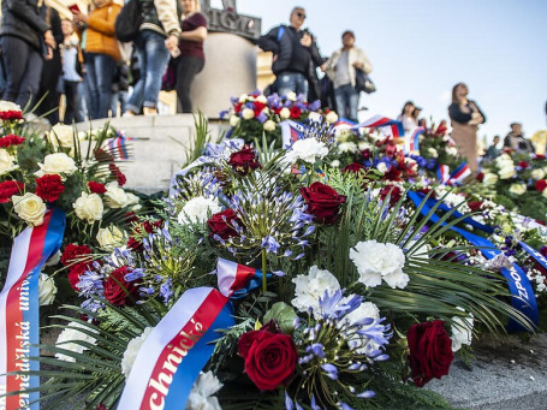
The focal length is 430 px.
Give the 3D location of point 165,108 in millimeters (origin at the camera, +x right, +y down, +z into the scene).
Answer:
(-4985, -4427, 19341)

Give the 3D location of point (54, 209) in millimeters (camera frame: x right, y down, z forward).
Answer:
(-818, 18, 1554)

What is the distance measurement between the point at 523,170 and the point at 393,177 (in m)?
1.98

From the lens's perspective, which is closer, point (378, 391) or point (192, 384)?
point (192, 384)

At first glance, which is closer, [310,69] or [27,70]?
[27,70]

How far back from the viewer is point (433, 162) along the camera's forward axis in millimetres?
3624

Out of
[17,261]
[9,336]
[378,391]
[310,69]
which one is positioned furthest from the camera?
[310,69]

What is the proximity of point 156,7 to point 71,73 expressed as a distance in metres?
2.47

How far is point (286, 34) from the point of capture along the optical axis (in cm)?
582

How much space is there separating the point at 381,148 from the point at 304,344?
2.22m

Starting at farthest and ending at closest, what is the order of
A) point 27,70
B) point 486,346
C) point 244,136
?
point 27,70
point 244,136
point 486,346

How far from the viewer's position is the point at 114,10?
4.87 m

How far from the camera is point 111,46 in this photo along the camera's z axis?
4.80 m

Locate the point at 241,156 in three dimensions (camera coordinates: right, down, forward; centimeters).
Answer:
(-11, -16, 137)

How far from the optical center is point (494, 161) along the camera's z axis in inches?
149

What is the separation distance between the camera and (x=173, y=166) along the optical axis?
3.53 meters

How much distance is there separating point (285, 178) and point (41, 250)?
2.77 feet

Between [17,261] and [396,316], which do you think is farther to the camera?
[17,261]

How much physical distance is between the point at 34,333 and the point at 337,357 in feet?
2.93

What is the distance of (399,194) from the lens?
1.85m

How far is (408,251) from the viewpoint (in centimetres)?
108

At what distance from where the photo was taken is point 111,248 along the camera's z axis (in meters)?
1.35

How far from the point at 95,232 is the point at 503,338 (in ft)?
5.34
